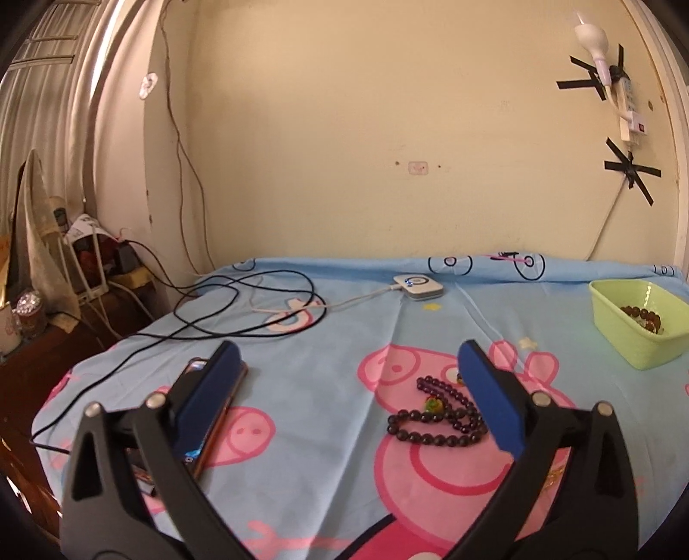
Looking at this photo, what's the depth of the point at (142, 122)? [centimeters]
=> From where the picture was taken, the point at (142, 122) is about 41.1 cm away.
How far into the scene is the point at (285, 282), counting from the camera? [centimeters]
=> In this image, the depth of the point at (285, 282) is roughly 51.1 cm.
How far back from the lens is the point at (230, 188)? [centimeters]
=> Looking through the camera, the point at (230, 188) is about 56.5 cm away.
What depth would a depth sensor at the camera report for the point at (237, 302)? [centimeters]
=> The point at (237, 302) is at a depth of 43.5 cm.
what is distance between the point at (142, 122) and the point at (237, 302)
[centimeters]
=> As the crow flies, the point at (142, 122) to the point at (237, 302) is 50.4 cm.
